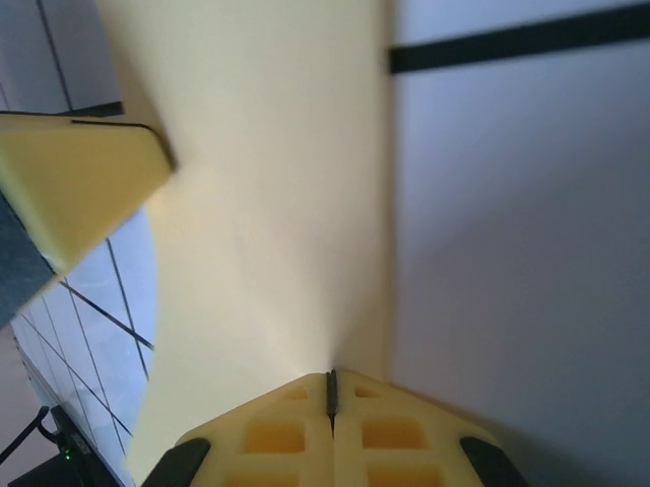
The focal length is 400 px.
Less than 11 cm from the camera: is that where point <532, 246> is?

Yes

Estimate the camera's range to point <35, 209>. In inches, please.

About 3.4 in from the camera.

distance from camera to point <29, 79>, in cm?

Close to 17.8 cm.

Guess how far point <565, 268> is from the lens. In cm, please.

Roughly 5.4 cm.

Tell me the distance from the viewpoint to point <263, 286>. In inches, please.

Somewhere near 4.1 in.

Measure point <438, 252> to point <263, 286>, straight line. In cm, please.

About 5.2 cm, straight-line.

